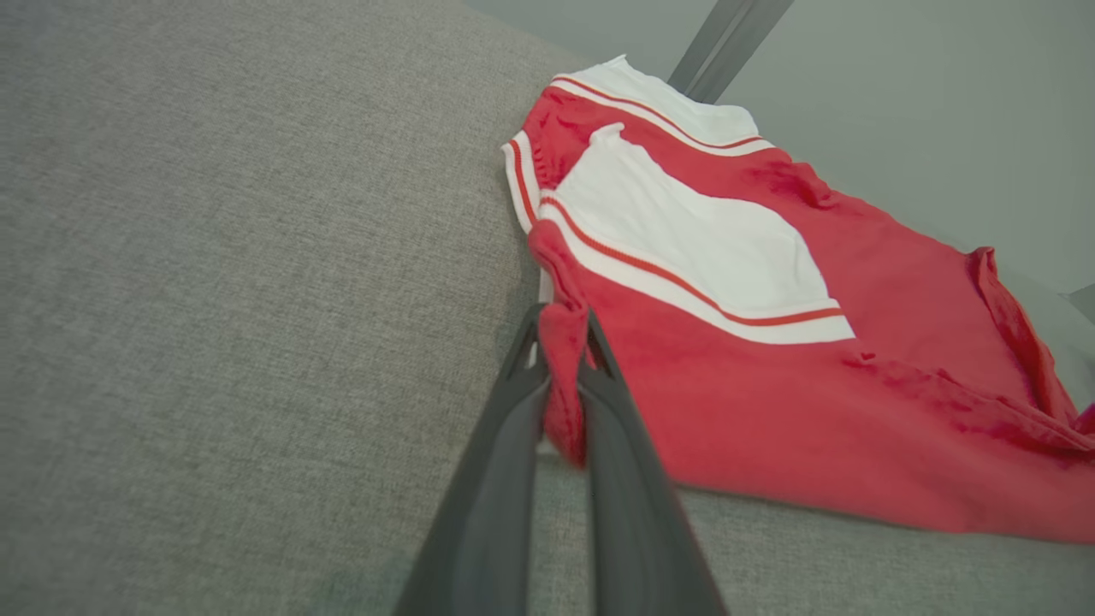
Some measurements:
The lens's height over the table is 137 millimetres.
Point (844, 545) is 0 millimetres above the table.
